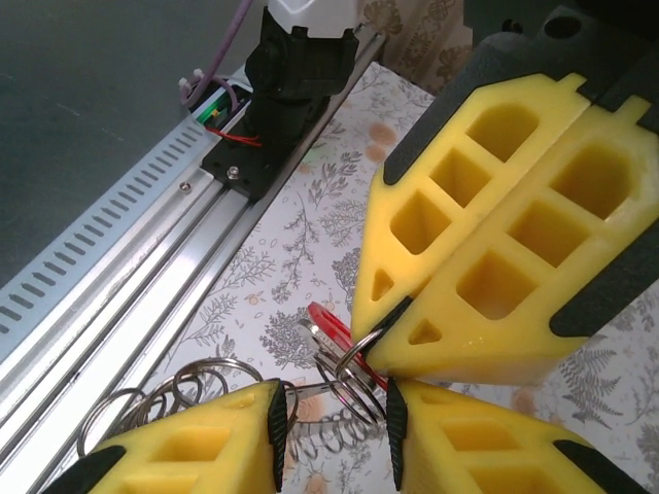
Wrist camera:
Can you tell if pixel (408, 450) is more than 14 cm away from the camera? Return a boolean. False
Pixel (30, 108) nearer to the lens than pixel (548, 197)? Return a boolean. False
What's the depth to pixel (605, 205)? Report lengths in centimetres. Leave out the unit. 7.0
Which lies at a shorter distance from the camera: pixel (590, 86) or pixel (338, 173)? pixel (590, 86)
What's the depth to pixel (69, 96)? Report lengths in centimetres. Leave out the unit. 40.7
